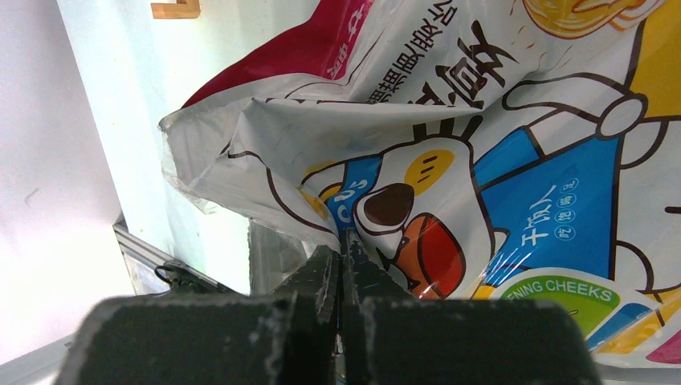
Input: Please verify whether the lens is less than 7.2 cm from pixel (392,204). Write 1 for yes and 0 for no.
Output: 0
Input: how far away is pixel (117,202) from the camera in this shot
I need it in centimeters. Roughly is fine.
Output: 78 cm
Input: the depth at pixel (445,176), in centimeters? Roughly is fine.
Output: 15 cm
